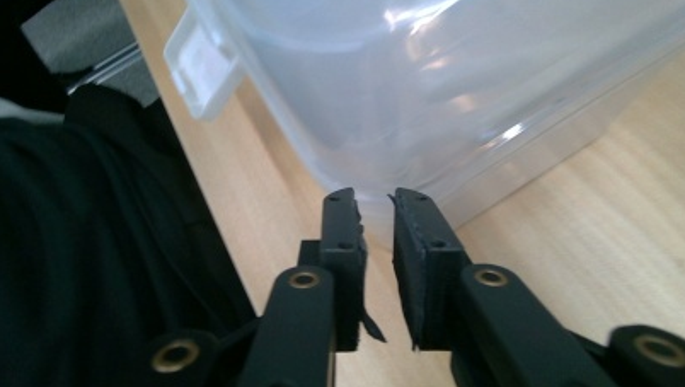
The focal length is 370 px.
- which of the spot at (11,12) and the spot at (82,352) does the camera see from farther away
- The spot at (11,12) lies farther out.
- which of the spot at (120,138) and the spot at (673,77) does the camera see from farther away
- The spot at (120,138) lies farther out.
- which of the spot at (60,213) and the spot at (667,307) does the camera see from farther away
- The spot at (60,213) lies farther out.
